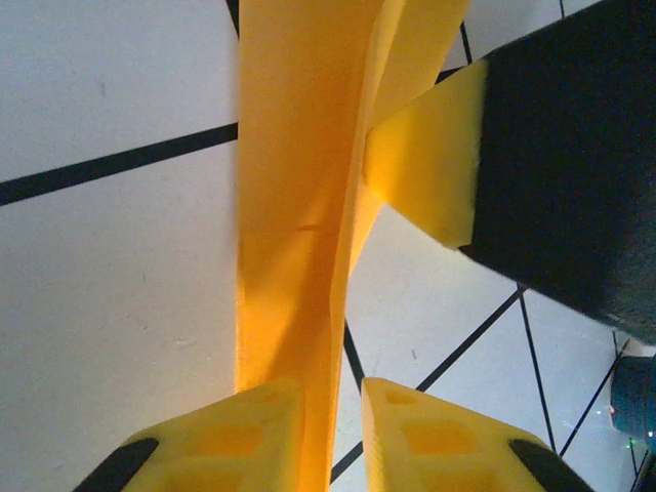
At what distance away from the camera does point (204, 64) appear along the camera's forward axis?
0.10m

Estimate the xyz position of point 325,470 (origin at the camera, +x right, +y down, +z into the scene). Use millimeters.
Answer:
(0, 62, 112)

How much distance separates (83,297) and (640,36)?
3.93 inches

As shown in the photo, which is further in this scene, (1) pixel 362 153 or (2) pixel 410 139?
(1) pixel 362 153

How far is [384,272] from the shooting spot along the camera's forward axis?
13.3 cm

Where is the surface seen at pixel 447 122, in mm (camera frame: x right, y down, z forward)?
(23, -24, 76)

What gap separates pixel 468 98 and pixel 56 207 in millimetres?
80

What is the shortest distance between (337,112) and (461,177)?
5.2 cm

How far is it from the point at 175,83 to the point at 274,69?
2.6 cm

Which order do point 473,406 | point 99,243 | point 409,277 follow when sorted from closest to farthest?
point 99,243 < point 409,277 < point 473,406

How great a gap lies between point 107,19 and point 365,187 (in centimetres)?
7.1

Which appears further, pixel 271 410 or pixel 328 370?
pixel 328 370

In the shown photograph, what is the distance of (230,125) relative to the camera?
10.0cm

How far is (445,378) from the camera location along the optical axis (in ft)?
0.50

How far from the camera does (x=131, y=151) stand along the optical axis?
0.09 metres

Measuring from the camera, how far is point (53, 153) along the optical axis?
7.7 centimetres

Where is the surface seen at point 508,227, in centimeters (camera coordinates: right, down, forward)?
(3.1, -0.4, 6.8)

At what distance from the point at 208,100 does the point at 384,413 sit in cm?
7.9

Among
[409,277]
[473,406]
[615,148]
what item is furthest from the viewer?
[473,406]

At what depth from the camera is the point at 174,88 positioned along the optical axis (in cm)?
9.1

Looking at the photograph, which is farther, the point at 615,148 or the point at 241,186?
the point at 241,186

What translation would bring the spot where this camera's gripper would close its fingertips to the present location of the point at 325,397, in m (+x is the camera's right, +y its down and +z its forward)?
(-0.002, 0.007, 0.019)

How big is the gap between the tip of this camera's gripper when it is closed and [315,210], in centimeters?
4.8

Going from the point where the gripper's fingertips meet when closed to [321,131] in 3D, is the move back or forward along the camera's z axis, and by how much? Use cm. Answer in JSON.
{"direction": "forward", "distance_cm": 1.8}

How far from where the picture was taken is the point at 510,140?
6.6 cm

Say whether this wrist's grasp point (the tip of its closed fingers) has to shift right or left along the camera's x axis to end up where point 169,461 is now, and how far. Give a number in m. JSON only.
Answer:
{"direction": "left", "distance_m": 0.024}

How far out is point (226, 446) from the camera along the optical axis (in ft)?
0.24
